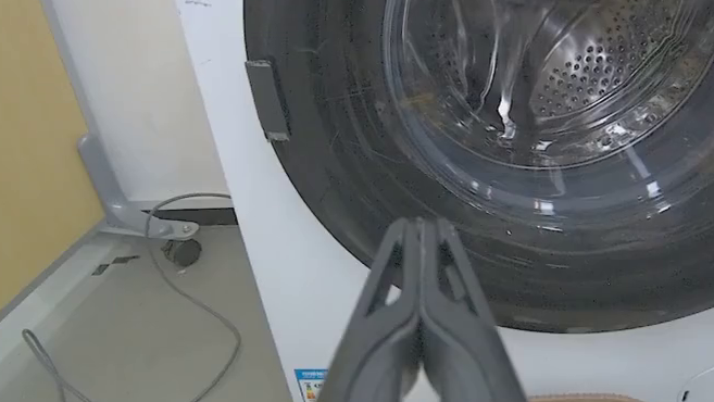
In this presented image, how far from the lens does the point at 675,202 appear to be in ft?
1.379

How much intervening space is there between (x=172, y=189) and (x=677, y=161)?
1.018 metres

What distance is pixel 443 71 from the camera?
44.1 cm

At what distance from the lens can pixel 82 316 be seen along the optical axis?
1028mm

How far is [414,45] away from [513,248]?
0.626ft

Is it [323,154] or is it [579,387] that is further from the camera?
[579,387]

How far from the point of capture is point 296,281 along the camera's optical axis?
541mm

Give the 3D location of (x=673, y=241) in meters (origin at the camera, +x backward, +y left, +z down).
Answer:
(-0.417, -0.266, 0.035)

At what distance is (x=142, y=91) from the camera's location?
1.085 meters

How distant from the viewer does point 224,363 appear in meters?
0.857

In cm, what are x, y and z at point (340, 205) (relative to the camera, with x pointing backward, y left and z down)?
(-45.0, 1.3, 0.4)

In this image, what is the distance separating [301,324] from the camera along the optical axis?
22.53 inches

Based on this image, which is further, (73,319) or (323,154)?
(73,319)

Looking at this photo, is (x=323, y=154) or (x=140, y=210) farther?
(x=140, y=210)

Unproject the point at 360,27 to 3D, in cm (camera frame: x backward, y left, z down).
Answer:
(-39.9, -0.2, -12.9)

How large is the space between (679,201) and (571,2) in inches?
7.50

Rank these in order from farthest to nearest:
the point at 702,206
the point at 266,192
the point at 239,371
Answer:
the point at 239,371
the point at 266,192
the point at 702,206

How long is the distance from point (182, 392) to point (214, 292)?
229 mm

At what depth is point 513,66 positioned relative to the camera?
43.6 centimetres

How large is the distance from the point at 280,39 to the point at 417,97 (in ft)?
0.402

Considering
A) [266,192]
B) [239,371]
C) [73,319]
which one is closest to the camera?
[266,192]

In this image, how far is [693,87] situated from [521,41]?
0.494 feet

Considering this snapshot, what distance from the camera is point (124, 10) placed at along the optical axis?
1.007 metres
